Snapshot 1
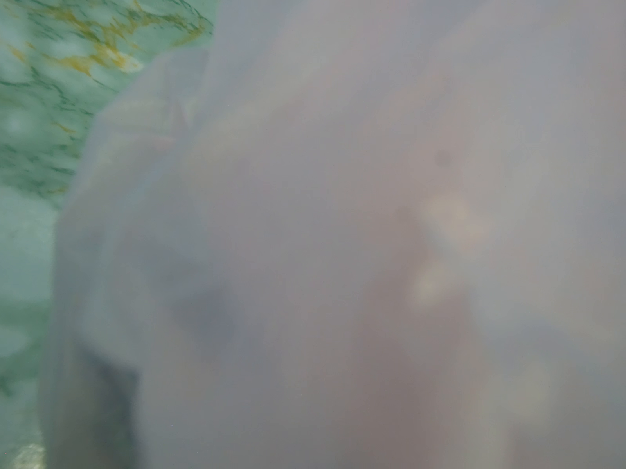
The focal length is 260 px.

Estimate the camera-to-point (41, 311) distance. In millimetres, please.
92
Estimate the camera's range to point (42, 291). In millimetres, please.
92
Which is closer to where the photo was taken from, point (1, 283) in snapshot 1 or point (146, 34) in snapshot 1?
point (1, 283) in snapshot 1
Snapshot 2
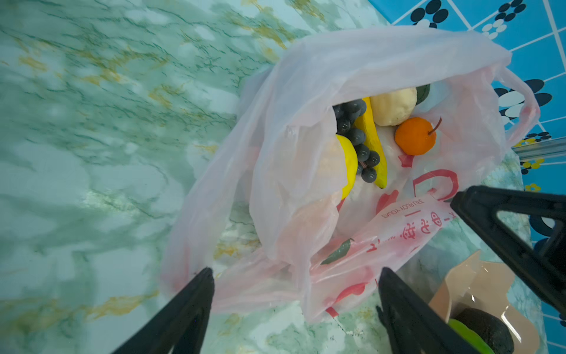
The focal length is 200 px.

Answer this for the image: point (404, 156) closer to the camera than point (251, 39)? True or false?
false
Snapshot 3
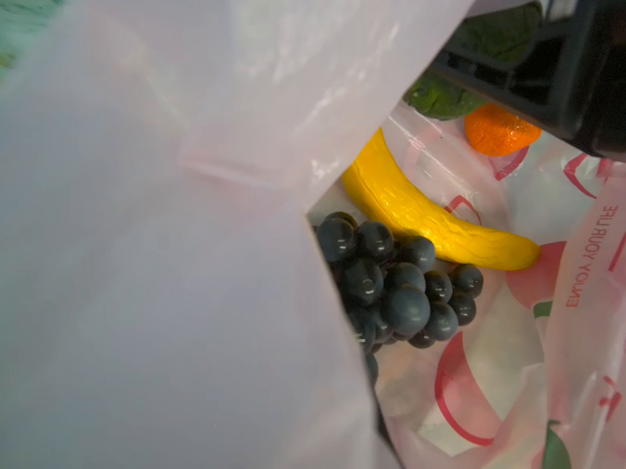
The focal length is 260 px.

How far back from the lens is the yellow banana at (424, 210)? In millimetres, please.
148
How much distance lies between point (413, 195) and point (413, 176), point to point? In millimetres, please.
36
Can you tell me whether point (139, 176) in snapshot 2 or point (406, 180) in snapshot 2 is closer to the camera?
point (139, 176) in snapshot 2
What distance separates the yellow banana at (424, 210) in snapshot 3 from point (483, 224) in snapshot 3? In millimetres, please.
81
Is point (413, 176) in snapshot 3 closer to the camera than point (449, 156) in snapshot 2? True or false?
true
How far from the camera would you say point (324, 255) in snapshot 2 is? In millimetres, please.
190
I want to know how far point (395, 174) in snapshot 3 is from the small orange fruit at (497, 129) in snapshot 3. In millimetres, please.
99
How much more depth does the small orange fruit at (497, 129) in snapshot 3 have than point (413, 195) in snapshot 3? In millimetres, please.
27
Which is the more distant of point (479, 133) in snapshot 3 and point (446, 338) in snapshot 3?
point (479, 133) in snapshot 3
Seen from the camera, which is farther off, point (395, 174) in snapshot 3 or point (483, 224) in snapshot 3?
point (483, 224) in snapshot 3
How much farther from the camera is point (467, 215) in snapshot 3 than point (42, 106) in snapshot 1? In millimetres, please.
95
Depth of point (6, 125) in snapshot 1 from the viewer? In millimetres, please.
88
